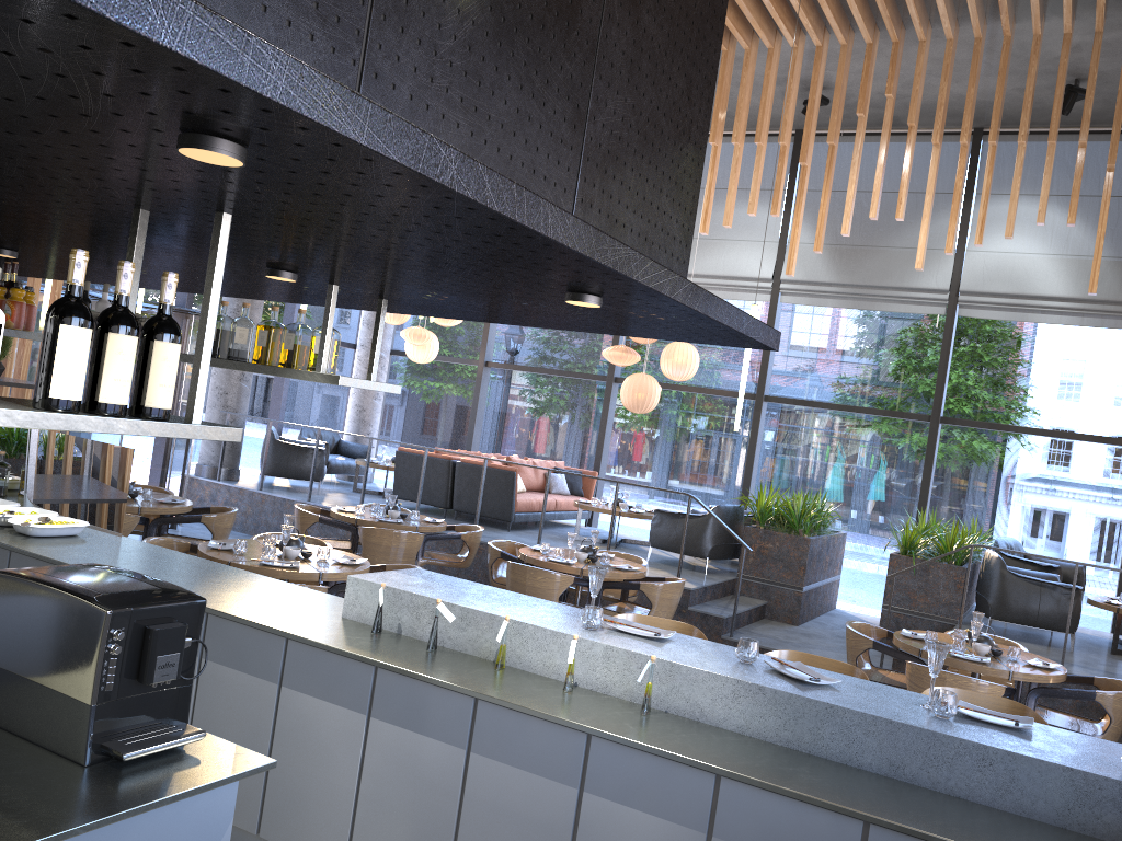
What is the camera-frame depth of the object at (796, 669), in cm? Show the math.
Edges: (762, 657), (839, 681)
Physical span across the line of sight ≈ 29.5 cm
Span in pixels = √((839 − 762)² + (681 − 657)²) = 81 px
Focal length ≈ 970 px
Depth = focal length × physical span / span in pixels = 970 × 29.5 / 81 = 353.3 cm
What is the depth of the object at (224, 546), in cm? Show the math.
Edges: (207, 546), (246, 546)
Physical span across the line of sight ≈ 25.4 cm
Span in pixels = 246 − 207 = 39 px
Depth = focal length × physical span / span in pixels = 970 × 25.4 / 39 = 631.7 cm
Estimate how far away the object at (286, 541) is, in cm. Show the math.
Edges: (289, 524), (291, 560)
Physical span across the line of sight ≈ 22.6 cm
Span in pixels = √((291 − 289)² + (560 − 524)²) = 36 px
Depth = focal length × physical span / span in pixels = 970 × 22.6 / 36 = 608.9 cm
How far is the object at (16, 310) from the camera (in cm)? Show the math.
Edges: (16, 285), (16, 329)
Physical span across the line of sight ≈ 23.0 cm
Span in pixels = 329 − 285 = 44 px
Depth = focal length × physical span / span in pixels = 970 × 23.0 / 44 = 507.0 cm
